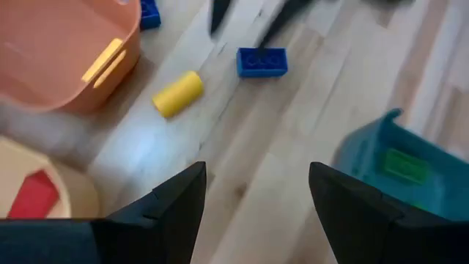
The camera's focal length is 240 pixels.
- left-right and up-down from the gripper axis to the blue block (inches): right 0.9 / up 1.5
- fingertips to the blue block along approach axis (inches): 9.1
